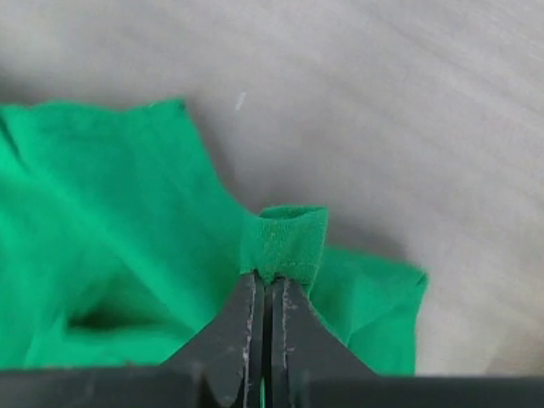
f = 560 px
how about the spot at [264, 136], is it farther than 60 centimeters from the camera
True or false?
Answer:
false
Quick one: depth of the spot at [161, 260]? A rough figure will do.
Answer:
26 centimeters
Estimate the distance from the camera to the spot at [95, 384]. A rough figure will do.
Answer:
3 centimeters
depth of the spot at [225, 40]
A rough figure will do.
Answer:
28 centimeters
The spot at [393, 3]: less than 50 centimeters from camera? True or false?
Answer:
true
